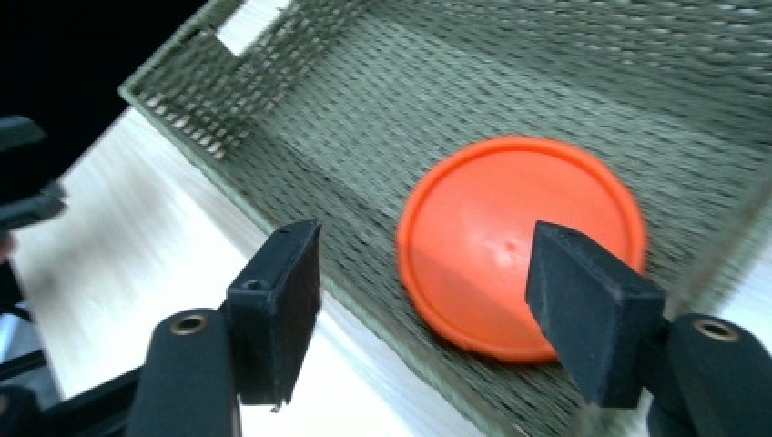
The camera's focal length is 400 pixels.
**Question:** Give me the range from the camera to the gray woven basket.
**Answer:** Somewhere near 38.1cm.

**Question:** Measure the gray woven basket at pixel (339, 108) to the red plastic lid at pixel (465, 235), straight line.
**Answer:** My estimate is 19.0cm.

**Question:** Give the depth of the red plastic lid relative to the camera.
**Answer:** About 26.8cm.

